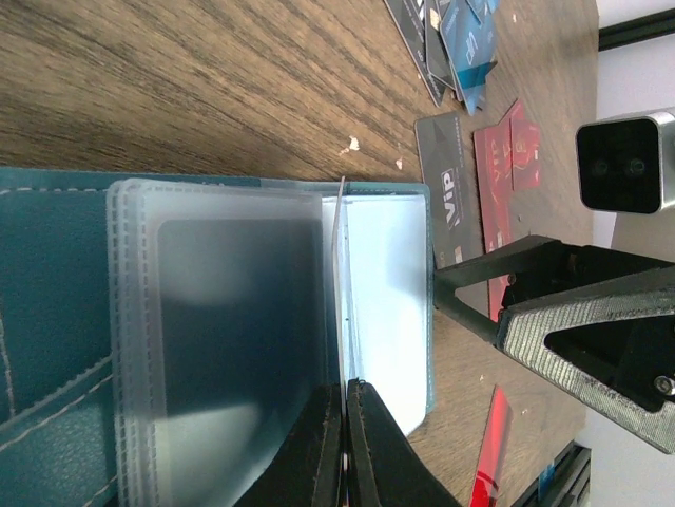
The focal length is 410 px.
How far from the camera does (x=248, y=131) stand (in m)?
0.112

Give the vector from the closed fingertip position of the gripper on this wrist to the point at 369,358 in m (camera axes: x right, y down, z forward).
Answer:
(0.009, 0.001, 0.050)

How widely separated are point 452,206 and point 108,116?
175 millimetres

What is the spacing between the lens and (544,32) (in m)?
0.396

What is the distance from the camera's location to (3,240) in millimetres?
67

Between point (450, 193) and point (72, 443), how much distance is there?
0.629 feet

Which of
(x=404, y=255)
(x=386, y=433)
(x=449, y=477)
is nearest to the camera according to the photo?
(x=386, y=433)

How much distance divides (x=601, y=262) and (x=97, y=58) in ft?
0.682

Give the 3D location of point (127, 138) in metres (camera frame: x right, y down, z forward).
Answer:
(-0.045, -0.025, 0.086)

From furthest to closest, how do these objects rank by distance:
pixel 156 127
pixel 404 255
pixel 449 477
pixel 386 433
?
pixel 449 477 → pixel 404 255 → pixel 156 127 → pixel 386 433

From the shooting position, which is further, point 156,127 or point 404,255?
point 404,255

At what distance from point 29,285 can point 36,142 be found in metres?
0.026

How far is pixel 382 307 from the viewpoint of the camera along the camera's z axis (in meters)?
0.150

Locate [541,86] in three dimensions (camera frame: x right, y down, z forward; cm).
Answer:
(18.8, -16.1, 38.5)

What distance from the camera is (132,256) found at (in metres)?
0.073

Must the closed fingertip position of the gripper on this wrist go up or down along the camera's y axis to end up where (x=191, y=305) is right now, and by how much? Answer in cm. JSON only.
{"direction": "up", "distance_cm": 2.5}

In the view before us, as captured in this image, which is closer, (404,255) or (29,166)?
(29,166)

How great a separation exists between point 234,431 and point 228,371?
1.4cm

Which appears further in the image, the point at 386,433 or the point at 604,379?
the point at 604,379

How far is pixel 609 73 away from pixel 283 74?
870 mm

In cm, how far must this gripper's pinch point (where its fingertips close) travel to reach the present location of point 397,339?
6.6

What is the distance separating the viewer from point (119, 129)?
0.085 meters

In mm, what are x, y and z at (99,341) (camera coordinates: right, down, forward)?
(-46, 16, 78)

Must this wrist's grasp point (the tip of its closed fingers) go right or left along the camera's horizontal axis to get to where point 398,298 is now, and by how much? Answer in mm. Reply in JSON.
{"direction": "right", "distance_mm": 21}

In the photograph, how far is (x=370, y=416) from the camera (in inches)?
2.95

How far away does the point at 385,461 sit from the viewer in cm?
6.1

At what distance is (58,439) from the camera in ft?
0.236
